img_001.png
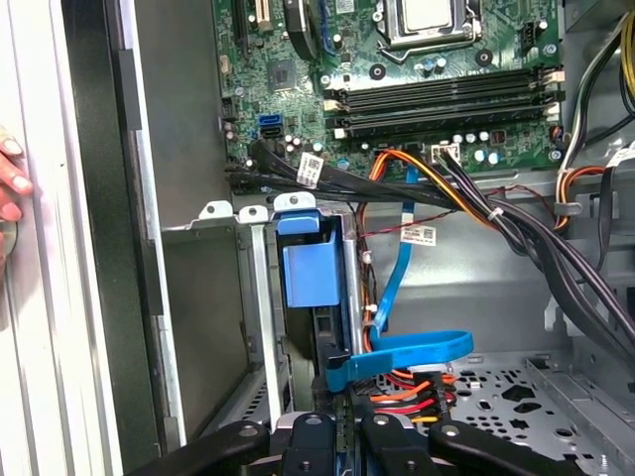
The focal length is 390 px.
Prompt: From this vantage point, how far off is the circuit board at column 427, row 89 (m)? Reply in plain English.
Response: The picture puts the circuit board at column 427, row 89 at a depth of 0.280 m.

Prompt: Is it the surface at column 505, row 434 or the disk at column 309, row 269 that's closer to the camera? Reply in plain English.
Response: Looking at the surface at column 505, row 434 and the disk at column 309, row 269, the camera sits closer to the disk at column 309, row 269.

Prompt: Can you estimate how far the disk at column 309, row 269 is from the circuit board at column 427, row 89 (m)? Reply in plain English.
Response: The direct distance between the circuit board at column 427, row 89 and the disk at column 309, row 269 works out to 0.186 m.

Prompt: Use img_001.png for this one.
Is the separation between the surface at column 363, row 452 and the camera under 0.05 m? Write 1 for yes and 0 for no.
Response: 0

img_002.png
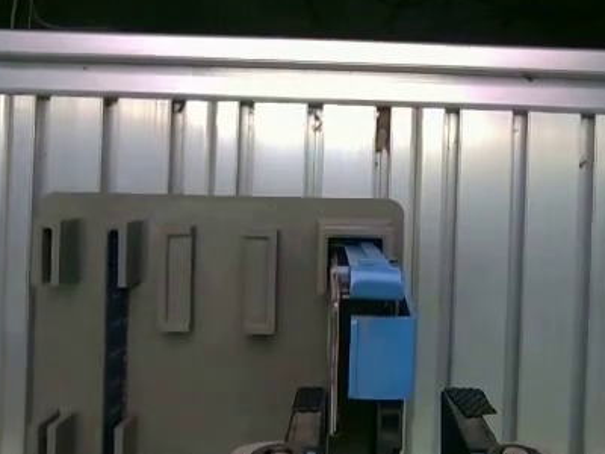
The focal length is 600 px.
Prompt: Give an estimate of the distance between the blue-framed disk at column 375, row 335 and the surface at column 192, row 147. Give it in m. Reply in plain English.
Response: The blue-framed disk at column 375, row 335 and the surface at column 192, row 147 are 0.200 m apart.

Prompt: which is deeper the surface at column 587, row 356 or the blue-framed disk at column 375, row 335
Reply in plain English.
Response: From the camera's viewpoint, the farther of the surface at column 587, row 356 and the blue-framed disk at column 375, row 335 is the surface at column 587, row 356.

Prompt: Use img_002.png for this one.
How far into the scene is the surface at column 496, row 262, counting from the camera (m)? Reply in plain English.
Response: Seen from the camera, the surface at column 496, row 262 lies at a depth of 0.345 m.

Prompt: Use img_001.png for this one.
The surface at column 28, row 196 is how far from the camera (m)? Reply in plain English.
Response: The range from the camera to the surface at column 28, row 196 is 0.360 m.

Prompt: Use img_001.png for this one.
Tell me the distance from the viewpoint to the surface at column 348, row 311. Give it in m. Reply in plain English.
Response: Relative to the camera, the surface at column 348, row 311 sits at a depth of 0.176 m.

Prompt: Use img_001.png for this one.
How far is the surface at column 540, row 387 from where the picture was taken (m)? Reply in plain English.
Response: The camera is separated from the surface at column 540, row 387 by 0.268 m.

